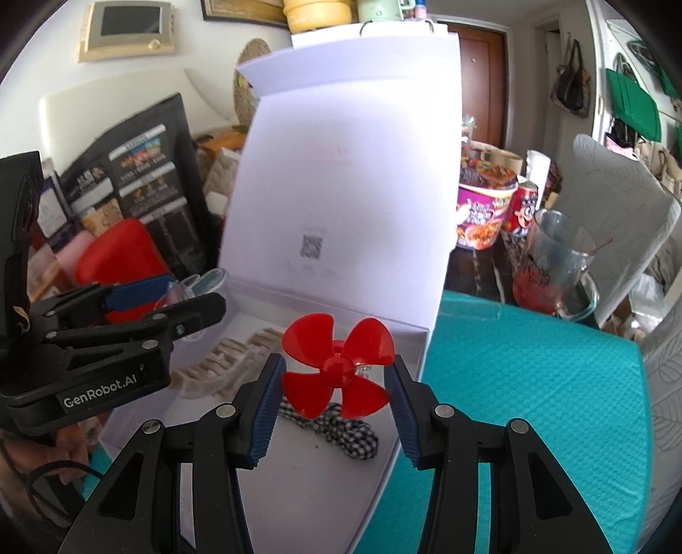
> From the camera, how far is pixel (168, 303)?
0.167m
> Is the teal cloth at pixel (533, 405) further away from the camera than the small red propeller at pixel (339, 367)?
yes
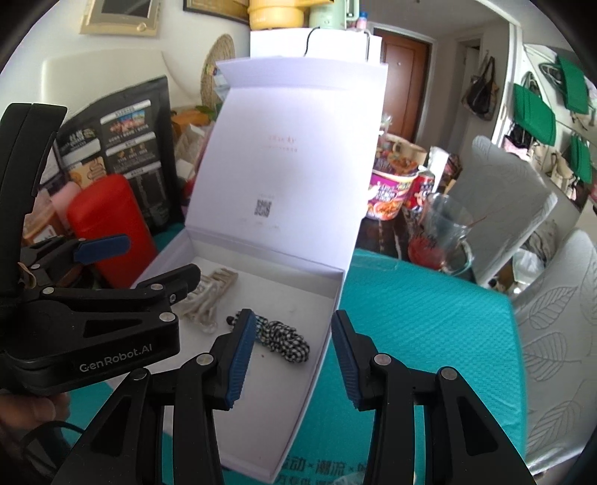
> From the camera, how far is the noodle cup at pixel (388, 190)?
0.363m
> Is pixel (358, 253) further away from the camera than the teal mat at pixel (429, 335)?
yes
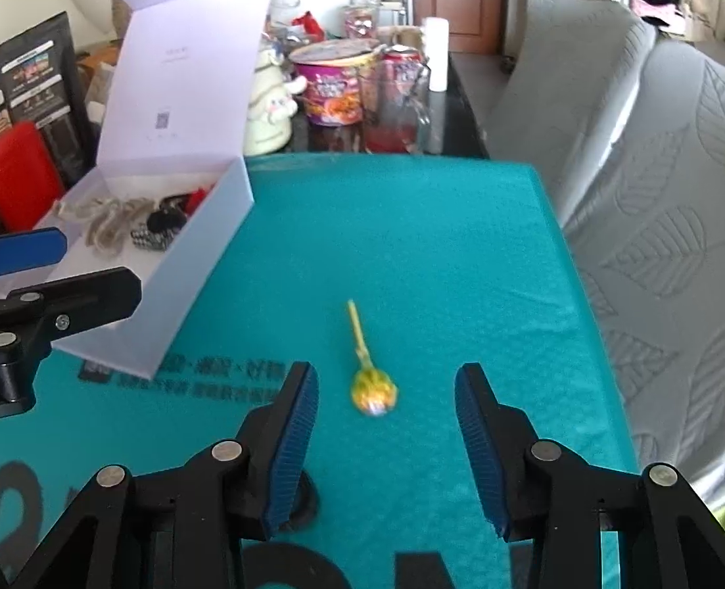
> From the camera, how far is the yellow lollipop at pixel (373, 391)?
0.230m
> Is the teal mat at pixel (428, 245) further away from the camera than pixel (192, 486)?
yes
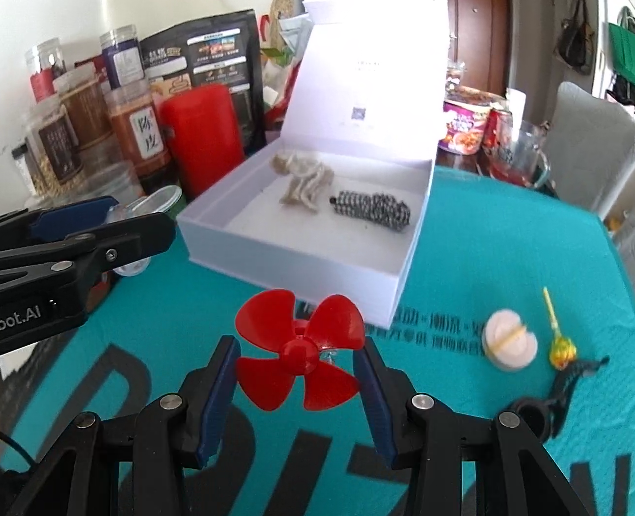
> From the camera, how far is the spice jar at pixel (139, 135)?
0.285m
> Is pixel (287, 262) further away from the camera than pixel (444, 60)?
no
